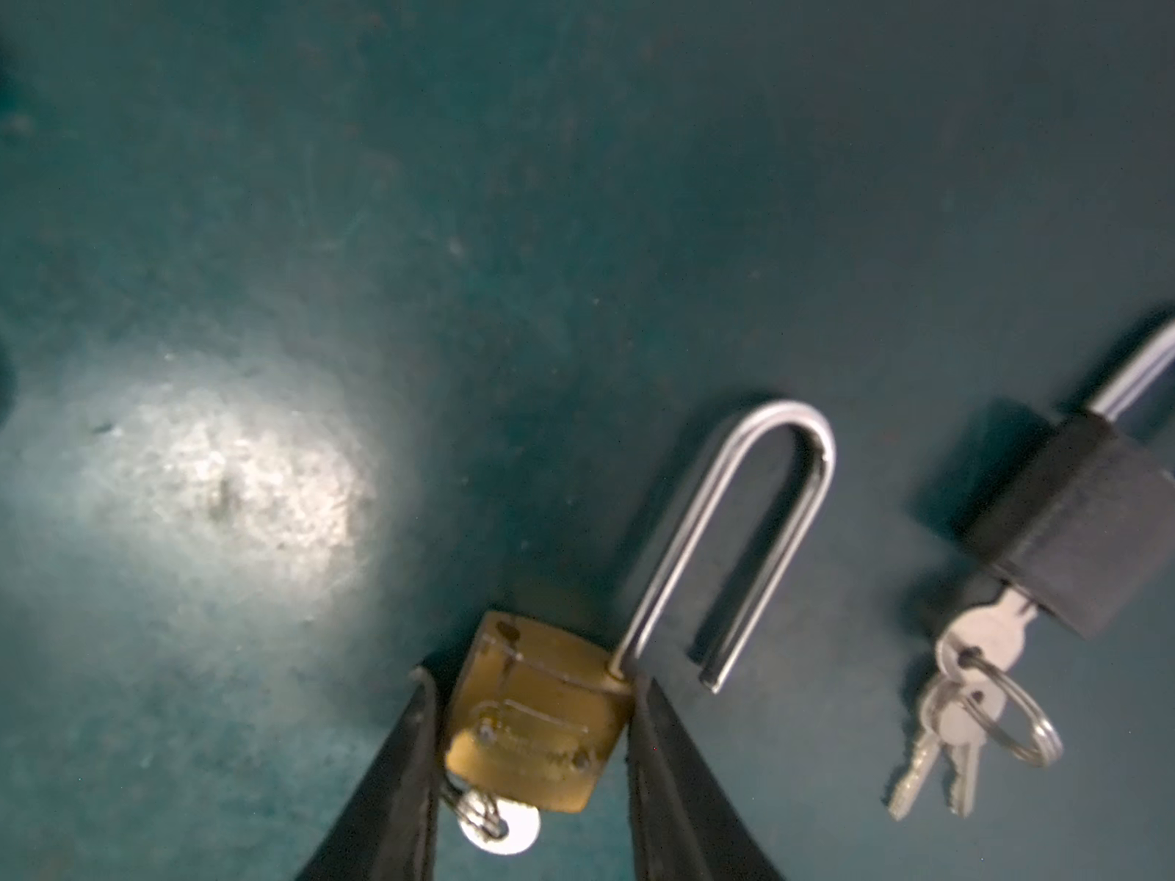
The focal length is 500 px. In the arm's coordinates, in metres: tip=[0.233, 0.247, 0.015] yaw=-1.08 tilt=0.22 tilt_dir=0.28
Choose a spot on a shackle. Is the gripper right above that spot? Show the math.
Shackle: at (781, 414)
Spot straight below the gripper: (530, 708)
Offset right in the picture ≈ 0.043 m
Offset up in the picture ≈ 0.053 m
Picture right, in the arm's axes = (cos(yaw), sin(yaw)) = (cos(-1.08), sin(-1.08)) = (0.471, -0.882)
Picture up, in the arm's axes = (-sin(yaw), cos(yaw)) = (0.882, 0.471)
Move = offset right × picture right + offset up × picture up = 0.043 × (0.471, -0.882) + 0.053 × (0.882, 0.471) = (0.067, -0.013) m
Goal = tip + move = (0.233, 0.247) + (0.067, -0.013) = (0.300, 0.234) m
Length of the move = √(0.067² + (-0.013)²) = 0.068 m
Lined up (within 0.02 m)? 0.068 ≥ 0.02, so no
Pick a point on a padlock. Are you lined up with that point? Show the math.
Padlock: at (1093, 515)
Spot straight below the gripper: (530, 708)
Offset right in the picture ≈ 0.098 m
Offset up in the picture ≈ 0.036 m
Picture right, in the arm's axes = (cos(yaw), sin(yaw)) = (cos(-1.08), sin(-1.08)) = (0.471, -0.882)
Picture up, in the arm's axes = (-sin(yaw), cos(yaw)) = (0.882, 0.471)
Move = offset right × picture right + offset up × picture up = 0.098 × (0.471, -0.882) + 0.036 × (0.882, 0.471) = (0.078, -0.069) m
Goal = tip + move = (0.233, 0.247) + (0.078, -0.069) = (0.311, 0.178) m
Length of the move = √(0.078² + (-0.069)²) = 0.104 m
Lined up (within 0.02 m)? 0.104 ≥ 0.02, so no
